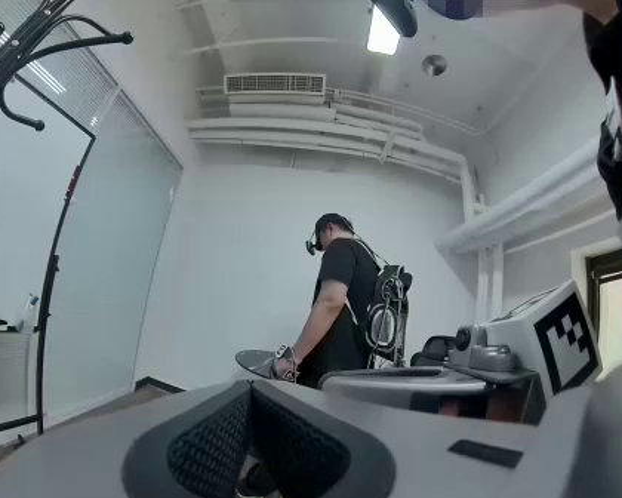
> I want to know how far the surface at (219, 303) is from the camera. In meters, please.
approx. 1.89 m
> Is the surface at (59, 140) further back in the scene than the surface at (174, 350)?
no
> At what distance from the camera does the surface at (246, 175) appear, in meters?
approx. 2.27 m
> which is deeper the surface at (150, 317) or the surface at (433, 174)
the surface at (433, 174)
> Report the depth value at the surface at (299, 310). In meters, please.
approx. 2.01 m
